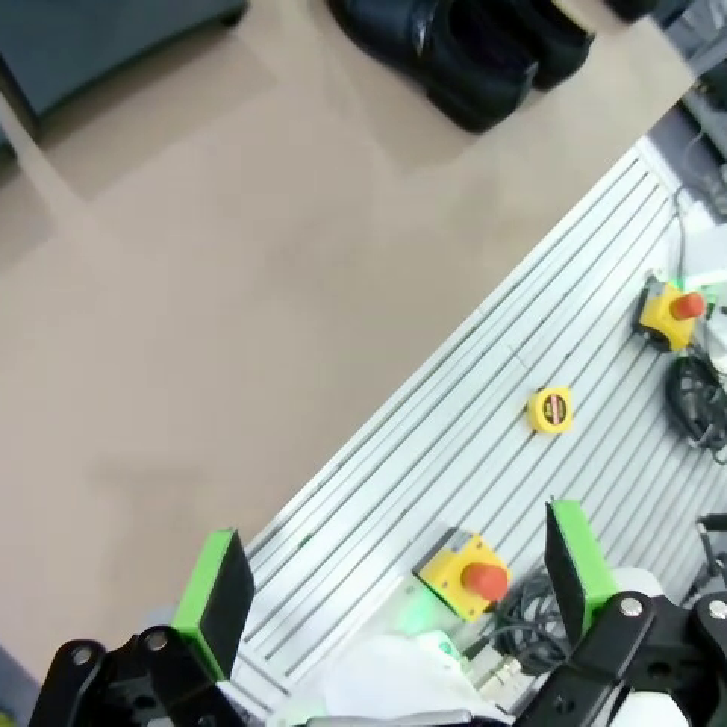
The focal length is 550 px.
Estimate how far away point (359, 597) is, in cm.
57.1
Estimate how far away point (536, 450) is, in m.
0.681
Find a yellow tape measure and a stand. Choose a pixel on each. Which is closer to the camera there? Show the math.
Yellow tape measure: at (552, 406), depth ≈ 67.3 cm
Stand: at (84, 44), depth ≈ 33.7 cm
Comparison: 33.7 < 67.3
Answer: stand
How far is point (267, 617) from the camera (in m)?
0.532
